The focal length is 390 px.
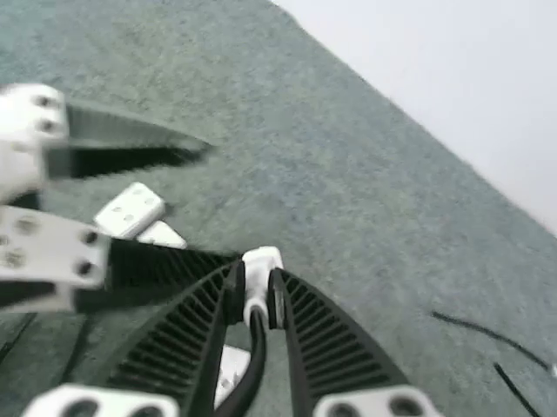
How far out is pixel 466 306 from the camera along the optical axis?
38.0 centimetres

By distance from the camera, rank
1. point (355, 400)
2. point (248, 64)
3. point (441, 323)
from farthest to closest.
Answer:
point (248, 64) > point (441, 323) > point (355, 400)

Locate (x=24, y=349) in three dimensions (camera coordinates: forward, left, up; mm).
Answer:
(275, 183, -99)

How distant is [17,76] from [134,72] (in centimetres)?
10.4

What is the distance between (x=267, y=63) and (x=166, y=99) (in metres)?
0.13

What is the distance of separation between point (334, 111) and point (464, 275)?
22.3 cm

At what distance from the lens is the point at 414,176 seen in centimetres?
43.6

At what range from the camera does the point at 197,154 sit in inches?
6.89

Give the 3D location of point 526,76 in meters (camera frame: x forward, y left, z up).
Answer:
(0.386, -0.236, 0.131)

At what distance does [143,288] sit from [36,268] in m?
0.03

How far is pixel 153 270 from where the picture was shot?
13.6 centimetres

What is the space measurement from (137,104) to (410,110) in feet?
1.02

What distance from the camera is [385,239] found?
0.39 m

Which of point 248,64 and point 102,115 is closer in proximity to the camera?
point 102,115

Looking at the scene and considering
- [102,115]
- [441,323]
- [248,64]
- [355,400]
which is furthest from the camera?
[248,64]

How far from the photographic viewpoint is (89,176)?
0.16 metres

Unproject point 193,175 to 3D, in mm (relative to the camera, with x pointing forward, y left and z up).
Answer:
(365, 86, 31)

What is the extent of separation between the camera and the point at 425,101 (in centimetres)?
46.3

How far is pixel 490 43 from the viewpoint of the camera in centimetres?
38.6

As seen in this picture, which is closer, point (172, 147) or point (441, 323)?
point (172, 147)

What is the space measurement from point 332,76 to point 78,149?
380 millimetres

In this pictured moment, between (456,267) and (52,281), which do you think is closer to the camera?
(52,281)

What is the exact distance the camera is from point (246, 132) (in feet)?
1.31
